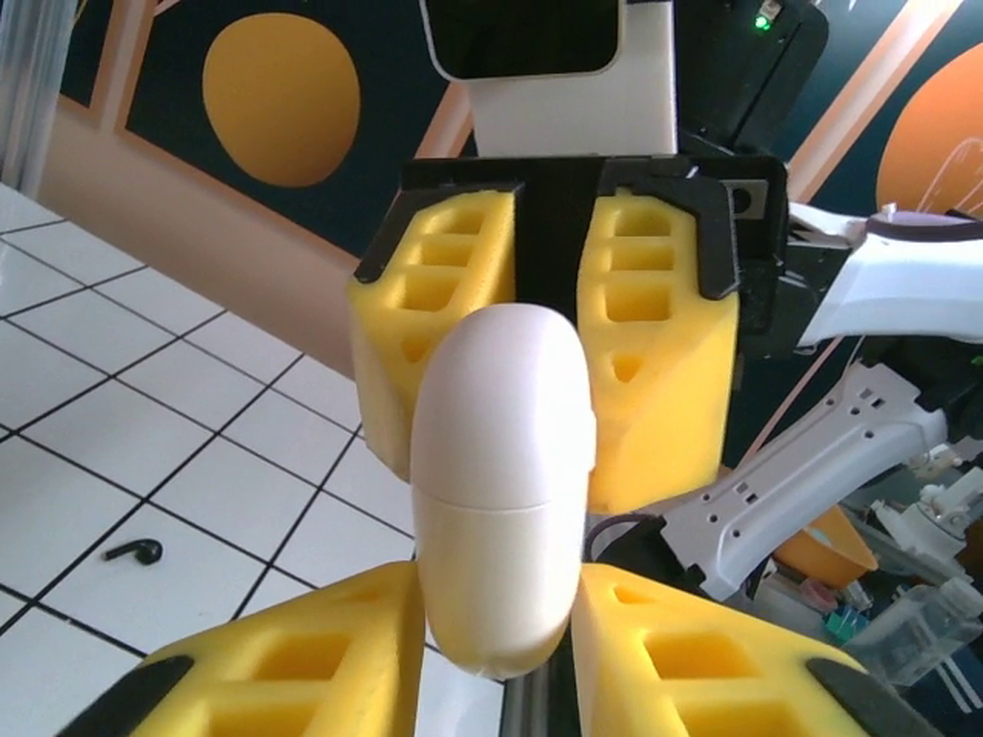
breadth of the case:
2.2 centimeters
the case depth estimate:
6.8 centimeters
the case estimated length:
4.9 centimeters
